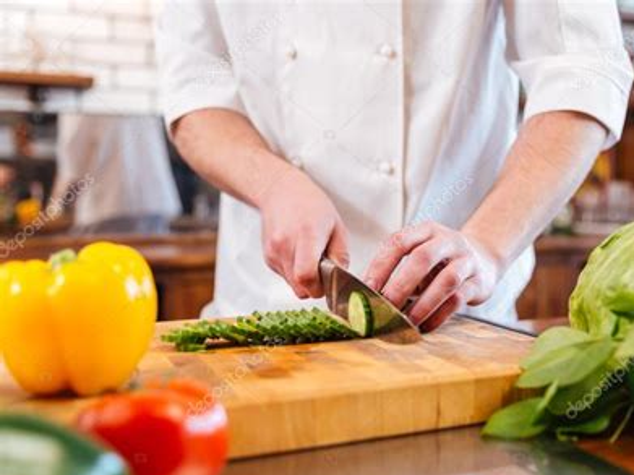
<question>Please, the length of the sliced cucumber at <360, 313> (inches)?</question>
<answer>1.5 inches</answer>
